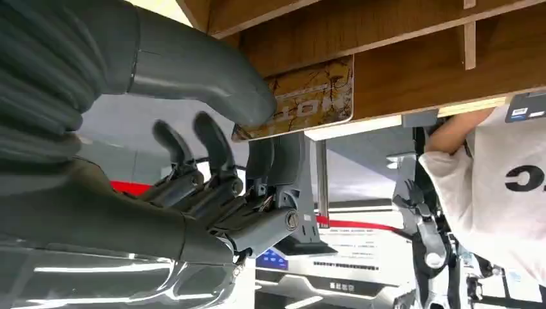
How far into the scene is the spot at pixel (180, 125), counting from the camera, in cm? approx. 258.1 centimeters
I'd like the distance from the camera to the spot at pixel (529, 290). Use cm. approx. 569.0 centimeters
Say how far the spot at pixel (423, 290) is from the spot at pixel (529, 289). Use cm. approx. 636.0 centimeters
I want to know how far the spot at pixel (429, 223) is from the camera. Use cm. approx. 162.5 centimeters
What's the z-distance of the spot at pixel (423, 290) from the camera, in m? approx. 1.568 meters
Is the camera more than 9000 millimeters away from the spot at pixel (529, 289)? no
